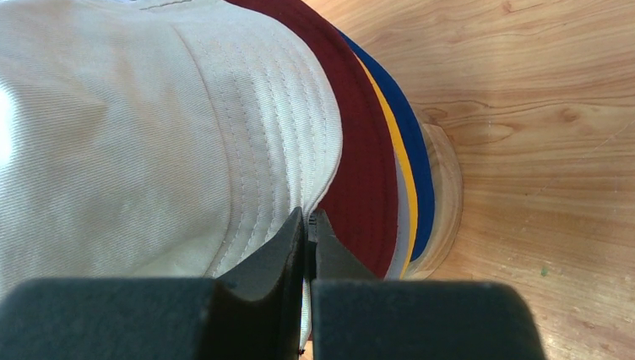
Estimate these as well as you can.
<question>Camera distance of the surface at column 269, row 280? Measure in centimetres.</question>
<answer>Around 7.7cm.</answer>
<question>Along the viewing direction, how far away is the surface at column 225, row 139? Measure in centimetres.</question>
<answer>Around 14.3cm.</answer>
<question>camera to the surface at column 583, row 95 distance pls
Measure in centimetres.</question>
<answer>Around 19.1cm.</answer>
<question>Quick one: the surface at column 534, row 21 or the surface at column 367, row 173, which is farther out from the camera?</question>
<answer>The surface at column 534, row 21.</answer>
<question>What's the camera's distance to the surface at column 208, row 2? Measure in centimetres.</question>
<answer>Around 17.6cm.</answer>
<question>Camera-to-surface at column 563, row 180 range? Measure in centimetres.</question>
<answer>Around 19.7cm.</answer>
